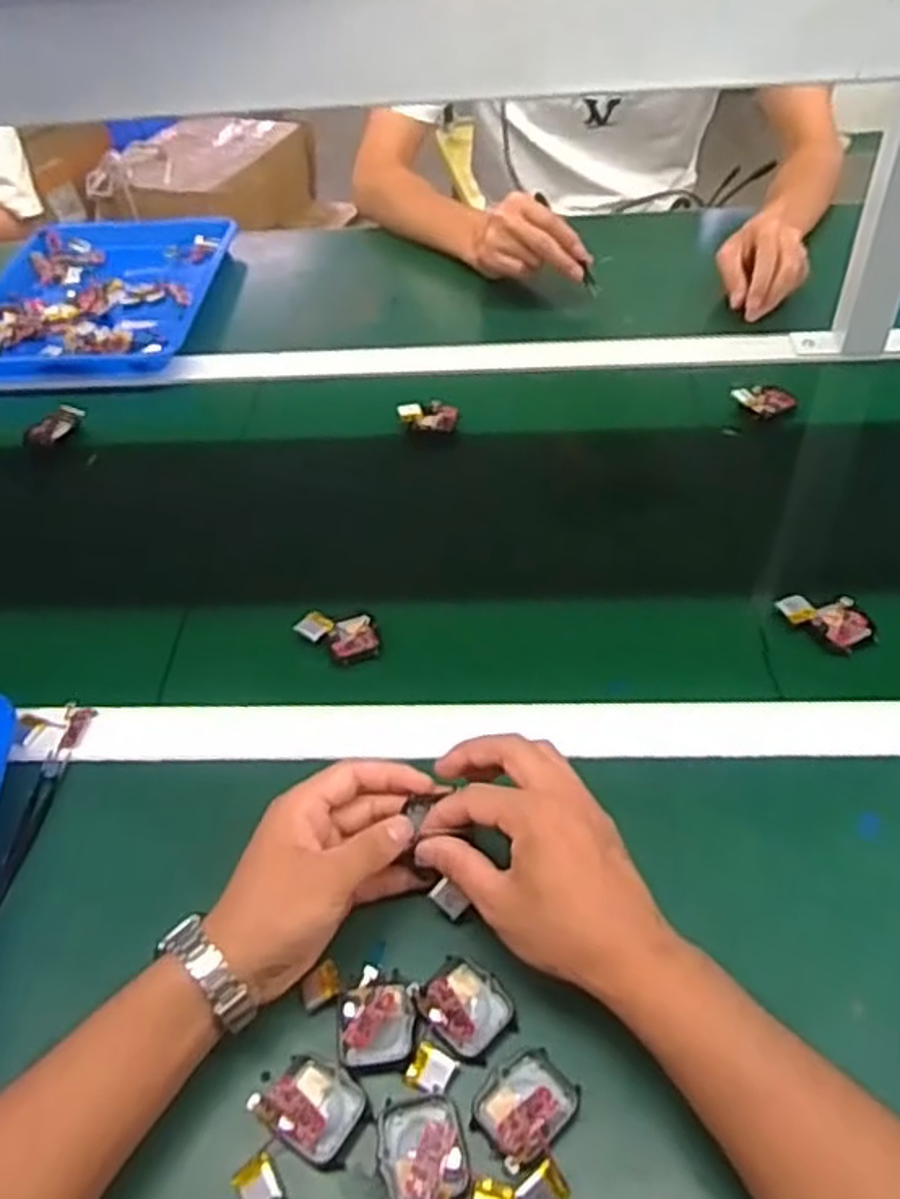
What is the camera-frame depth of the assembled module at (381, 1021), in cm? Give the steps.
Edges: (376, 982), (376, 1072)
Actual size across the line of sight ~ 4.5 cm
Size in pixels = 1072 - 982 = 90 px
Focal length ~ 910 px
Depth = focal length * actual size / size in pixels = 910 * 4.5 / 90 = 45.5 cm
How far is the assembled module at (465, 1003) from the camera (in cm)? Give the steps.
Edges: (431, 975), (497, 1042)
Actual size across the line of sight ~ 4.7 cm
Size in pixels = sqrt((497 - 431)**2 + (1042 - 975)**2) = 94 px
Depth = focal length * actual size / size in pixels = 910 * 4.7 / 94 = 45.5 cm
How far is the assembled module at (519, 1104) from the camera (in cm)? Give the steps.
Edges: (489, 1144), (564, 1074)
Actual size across the line of sight ~ 4.8 cm
Size in pixels = sqrt((564 - 489)**2 + (1144 - 1074)**2) = 103 px
Depth = focal length * actual size / size in pixels = 910 * 4.8 / 103 = 42.4 cm
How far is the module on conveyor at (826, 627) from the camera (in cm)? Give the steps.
Edges: (785, 596), (867, 645)
Actual size across the line of sight ~ 6.6 cm
Size in pixels = sqrt((867 - 785)**2 + (645 - 596)**2) = 96 px
Depth = focal length * actual size / size in pixels = 910 * 6.6 / 96 = 62.6 cm
